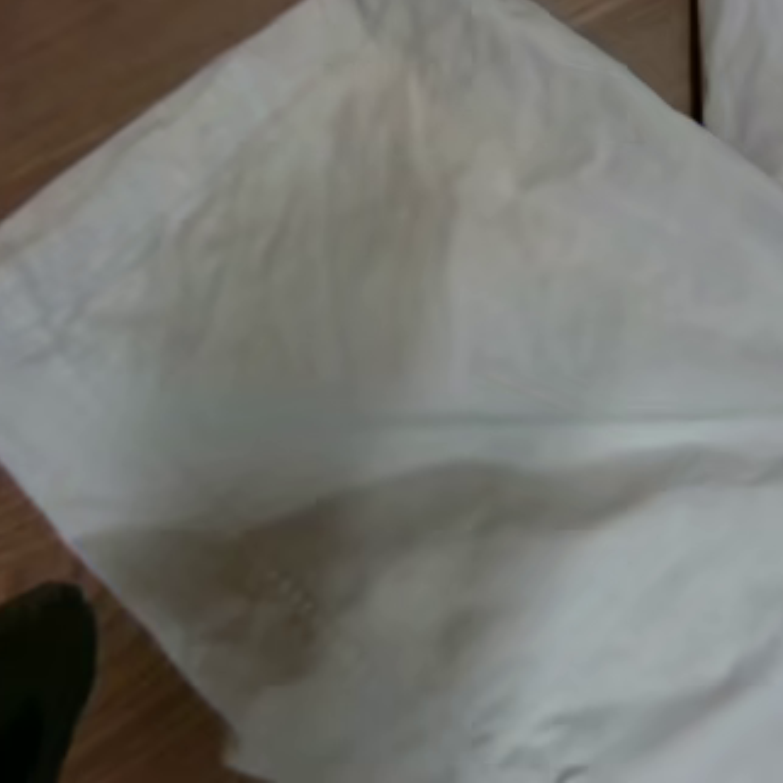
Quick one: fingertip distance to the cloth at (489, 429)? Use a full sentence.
Measured at the fingertips, my distance to the cloth at (489, 429) is 0.218 meters.
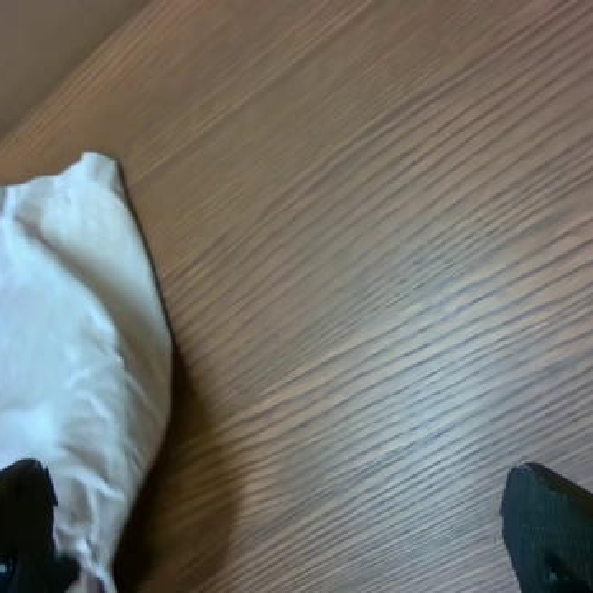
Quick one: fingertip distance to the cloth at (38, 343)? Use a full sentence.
Measured at the fingertips, my distance to the cloth at (38, 343) is 0.379 meters.
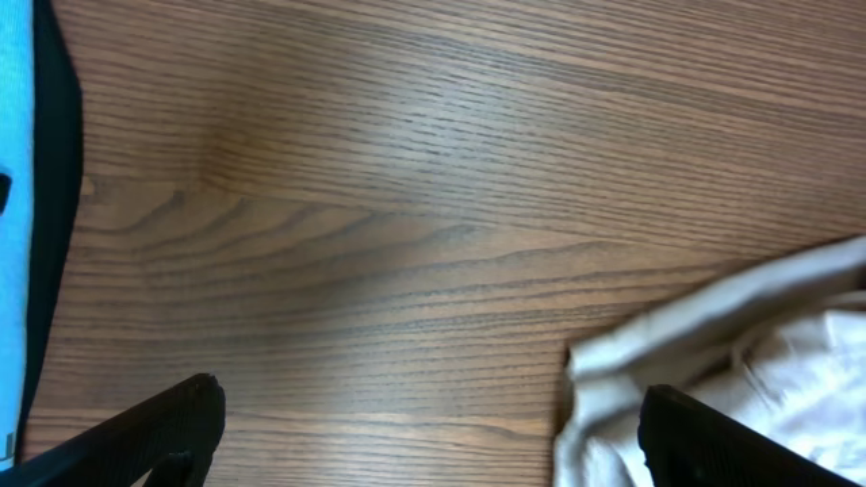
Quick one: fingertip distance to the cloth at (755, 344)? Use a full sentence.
Measured at the fingertips, my distance to the cloth at (755, 344) is 0.291 meters.
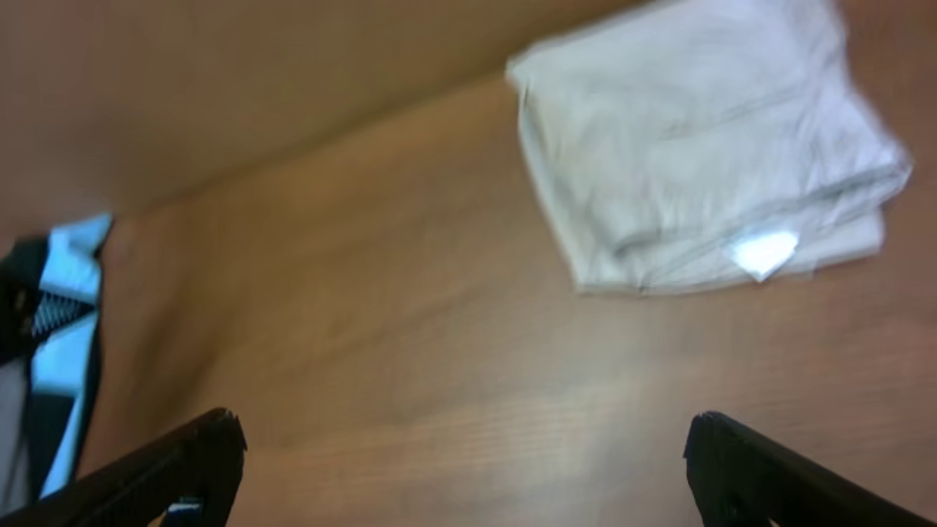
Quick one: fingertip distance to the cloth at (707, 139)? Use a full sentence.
Measured at the fingertips, my distance to the cloth at (707, 139) is 0.418 meters.
